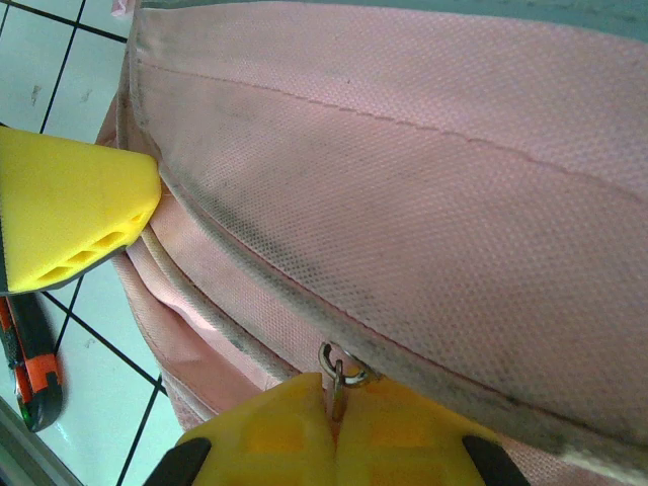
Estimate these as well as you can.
Q1. Depth to point 170,176, please. Give it in centimeters.
A1. 13.0

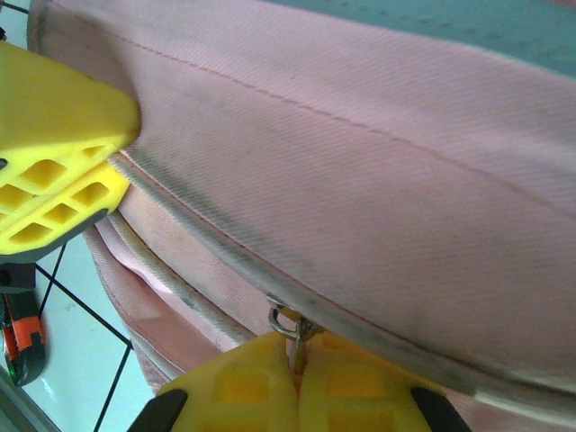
Q2. Depth to point 117,87, please. Give it in centimeters.
A2. 11.5

